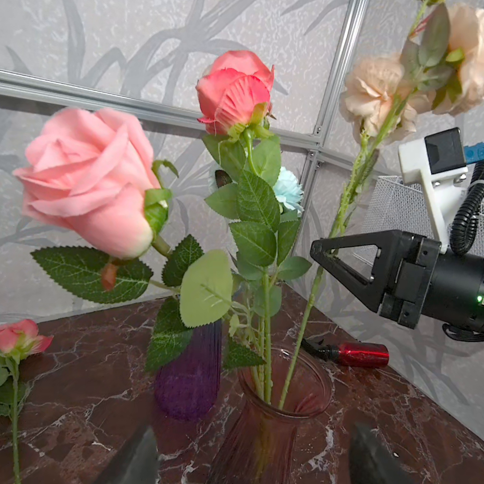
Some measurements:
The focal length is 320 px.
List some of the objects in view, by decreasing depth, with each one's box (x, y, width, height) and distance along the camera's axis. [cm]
- red screwdriver: [302, 339, 87, 29], 70.5 cm
- light blue flower: [273, 167, 30, 47], 32.1 cm
- pink artificial rose: [196, 51, 78, 83], 27.2 cm
- white artificial rose: [343, 56, 74, 80], 24.1 cm
- pink artificial rose: [14, 109, 146, 150], 13.5 cm

